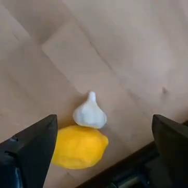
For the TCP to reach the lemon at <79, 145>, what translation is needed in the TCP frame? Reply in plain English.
2.3 cm left, 5.8 cm down and 5.2 cm forward, gripper frame.
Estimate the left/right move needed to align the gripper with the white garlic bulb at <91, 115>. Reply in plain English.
That's 1.1 cm left.
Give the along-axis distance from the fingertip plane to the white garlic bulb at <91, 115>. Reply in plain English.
Looks like 6.6 cm.
